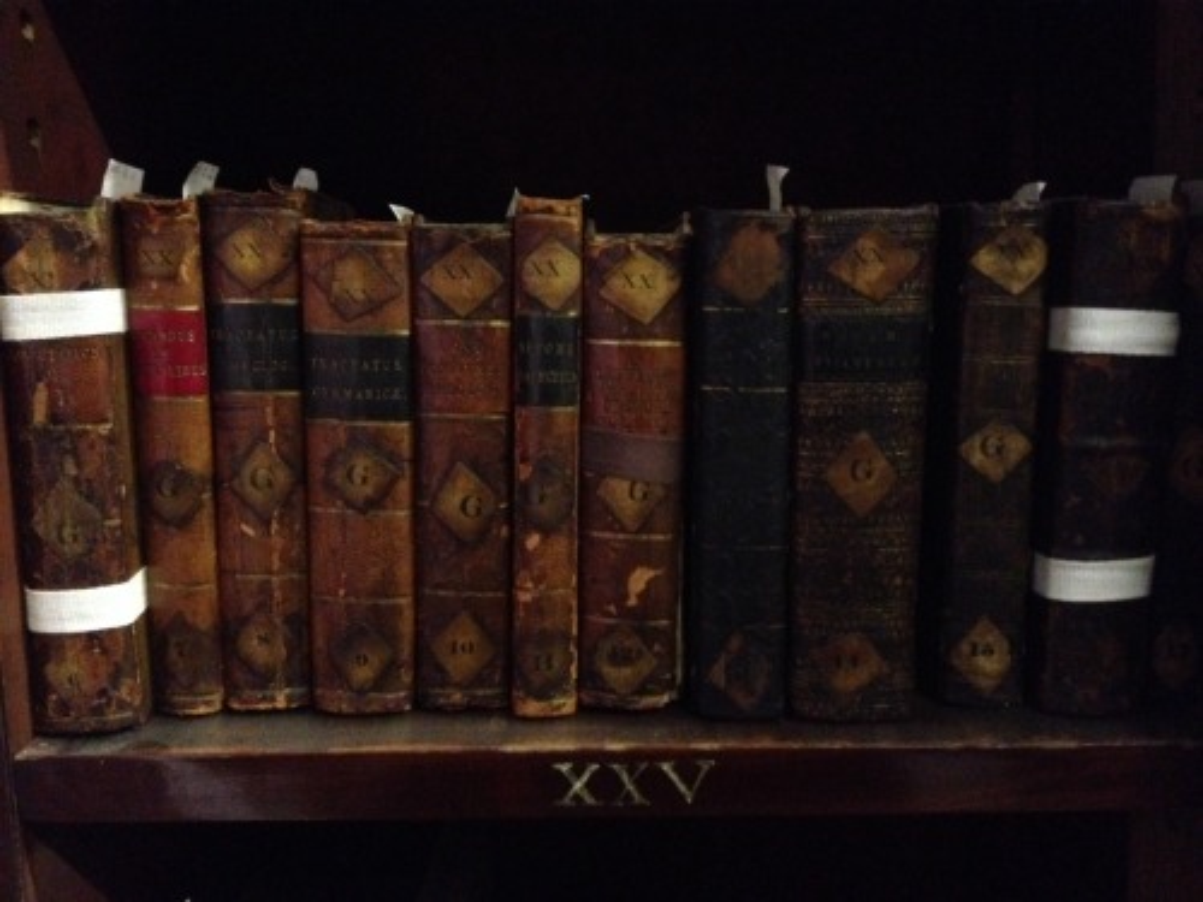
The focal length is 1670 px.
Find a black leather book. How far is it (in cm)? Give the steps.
Pixel: (739, 460)
Endpoints: (735, 715), (744, 210)
Apparent size = √((744 − 735)² + (715 − 210)²) = 505 px
Real size ≈ 20.2 cm
Depth = focal length × real size ÷ apparent size = 1670 × 20.2 ÷ 505 = 66.8 cm
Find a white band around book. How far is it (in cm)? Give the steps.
Pixel: (1091, 578)
Endpoints: (1033, 578), (1151, 578)
Apparent size = 1151 − 1033 = 118 px
Real size ≈ 4.8 cm
Depth = focal length × real size ÷ apparent size = 1670 × 4.8 ÷ 118 = 67.9 cm
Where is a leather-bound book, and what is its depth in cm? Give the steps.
Pixel: (1103, 448)
Endpoints: (1083, 713), (1122, 203)
Apparent size = √((1122 − 1083)² + (713 − 203)²) = 511 px
Real size ≈ 20.4 cm
Depth = focal length × real size ÷ apparent size = 1670 × 20.4 ÷ 511 = 66.7 cm
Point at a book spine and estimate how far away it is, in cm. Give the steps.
Pixel: (544, 453)
Endpoints: (544, 713), (549, 203)
Apparent size = √((549 − 544)² + (713 − 203)²) = 510 px
Real size ≈ 20.4 cm
Depth = focal length × real size ÷ apparent size = 1670 × 20.4 ÷ 510 = 66.8 cm
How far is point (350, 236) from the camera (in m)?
0.655
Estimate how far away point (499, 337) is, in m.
0.663
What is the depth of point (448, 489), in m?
0.673
